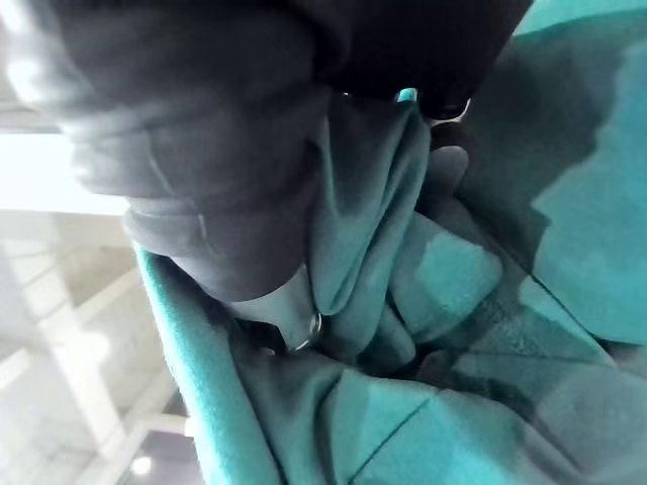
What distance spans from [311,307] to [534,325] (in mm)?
64

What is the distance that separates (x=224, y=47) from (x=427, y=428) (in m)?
0.083

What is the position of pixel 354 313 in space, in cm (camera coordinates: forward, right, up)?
(8.2, 1.0, -1.6)

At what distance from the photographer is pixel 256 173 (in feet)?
0.176

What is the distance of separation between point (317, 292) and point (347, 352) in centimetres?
2.4

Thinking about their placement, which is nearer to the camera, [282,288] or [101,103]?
[101,103]

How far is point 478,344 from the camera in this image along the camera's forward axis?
0.087m

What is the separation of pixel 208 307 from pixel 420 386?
0.054m

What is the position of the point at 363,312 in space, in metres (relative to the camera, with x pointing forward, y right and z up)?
(0.081, 0.013, -0.016)

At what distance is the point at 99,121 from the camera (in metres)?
0.046

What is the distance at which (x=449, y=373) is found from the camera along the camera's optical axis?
8.6cm

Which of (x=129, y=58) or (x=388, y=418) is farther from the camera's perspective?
(x=388, y=418)

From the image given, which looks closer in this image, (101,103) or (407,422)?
(101,103)

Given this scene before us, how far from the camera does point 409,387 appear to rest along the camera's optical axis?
74 mm

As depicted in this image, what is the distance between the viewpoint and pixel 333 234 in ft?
0.225

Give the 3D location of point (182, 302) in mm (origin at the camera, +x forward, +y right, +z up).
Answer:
(66, -29, -10)

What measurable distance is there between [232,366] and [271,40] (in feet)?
0.200

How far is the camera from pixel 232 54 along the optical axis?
4.2cm

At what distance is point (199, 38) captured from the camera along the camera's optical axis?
0.039m

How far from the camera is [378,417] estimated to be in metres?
0.072

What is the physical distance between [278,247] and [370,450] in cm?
5.1
